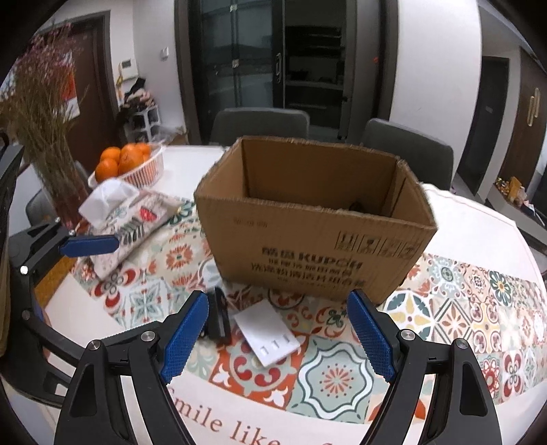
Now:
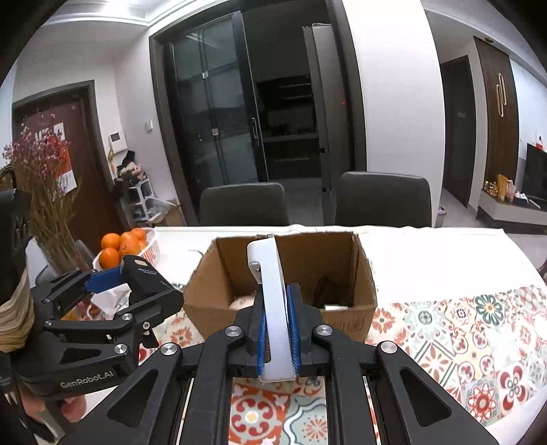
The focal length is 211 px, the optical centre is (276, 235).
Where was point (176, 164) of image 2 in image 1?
[189, 93]
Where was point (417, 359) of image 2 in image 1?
[440, 316]
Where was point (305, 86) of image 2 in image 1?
[333, 38]
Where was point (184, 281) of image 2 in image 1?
[189, 194]
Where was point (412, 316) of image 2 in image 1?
[435, 269]
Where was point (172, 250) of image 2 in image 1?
[177, 167]
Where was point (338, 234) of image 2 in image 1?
[382, 157]
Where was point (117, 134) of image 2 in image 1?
[129, 62]
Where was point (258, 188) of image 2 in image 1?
[280, 116]
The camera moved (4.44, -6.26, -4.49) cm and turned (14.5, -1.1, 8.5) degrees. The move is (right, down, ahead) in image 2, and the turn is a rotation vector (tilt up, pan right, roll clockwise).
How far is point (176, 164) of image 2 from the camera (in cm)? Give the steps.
In image 1: (189, 93)
Lens distortion: too large to triangulate
Depth ≈ 162.8 cm
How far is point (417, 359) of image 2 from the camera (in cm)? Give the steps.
In image 1: (440, 316)
Lens distortion: too large to triangulate
Depth ≈ 23.7 cm
